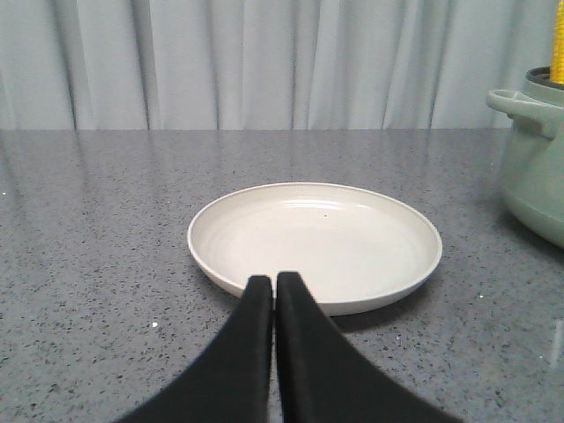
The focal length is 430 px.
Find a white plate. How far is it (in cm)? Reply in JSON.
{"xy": [315, 242], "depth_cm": 37.1}
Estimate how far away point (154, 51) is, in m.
0.690
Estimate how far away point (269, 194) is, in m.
0.429
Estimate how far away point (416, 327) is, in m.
0.281
